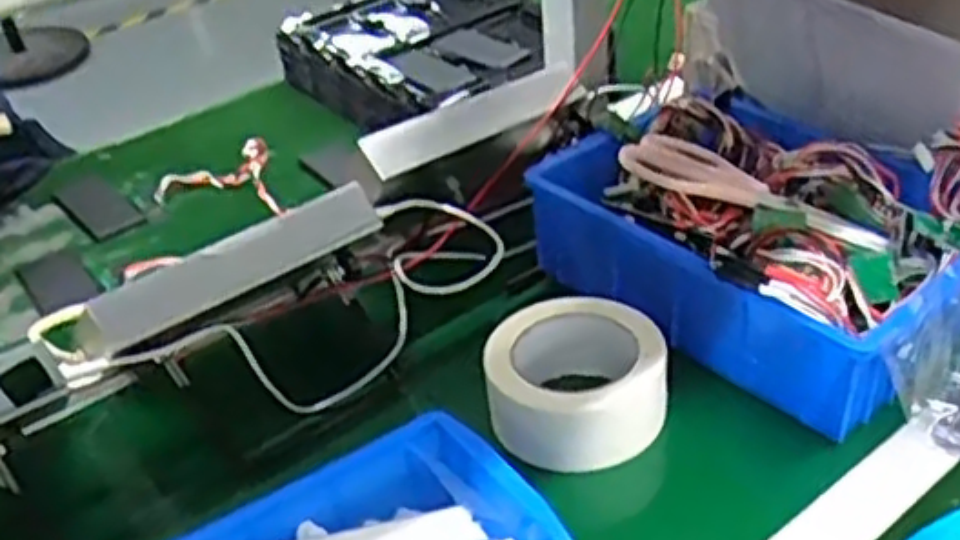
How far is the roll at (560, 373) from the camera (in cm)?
64.2
